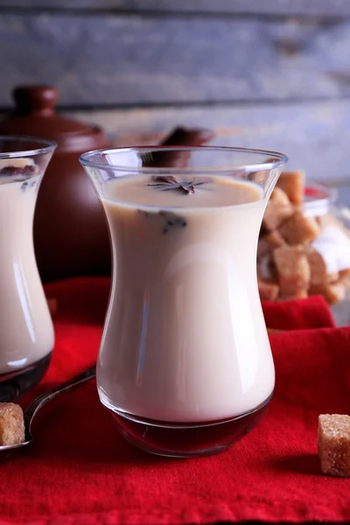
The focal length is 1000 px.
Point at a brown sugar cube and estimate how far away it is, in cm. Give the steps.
Position in the image: (292, 270)
Edges: (288, 246), (297, 297)
Span in pixels = √((297 − 288)² + (297 − 246)²) = 52 px
Physical span ≈ 2.2 cm
Depth = focal length × physical span / span in pixels = 1000 × 2.2 / 52 = 42.3 cm
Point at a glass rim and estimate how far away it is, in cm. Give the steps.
Position in the image: (185, 170)
Edges: (79, 159), (287, 161)
Span in pixels = √((287 − 79)² + (161 − 159)²) = 208 px
Physical span ≈ 6.1 cm
Depth = focal length × physical span / span in pixels = 1000 × 6.1 / 208 = 29.3 cm
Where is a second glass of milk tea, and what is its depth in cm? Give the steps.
Position in the image: (183, 294)
Edges: (183, 147), (185, 454)
Span in pixels = √((185 − 183)² + (454 − 147)²) = 307 px
Physical span ≈ 9.1 cm
Depth = focal length × physical span / span in pixels = 1000 × 9.1 / 307 = 29.6 cm
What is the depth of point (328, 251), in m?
0.429
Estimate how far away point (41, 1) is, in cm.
53.3
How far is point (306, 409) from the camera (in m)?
0.339
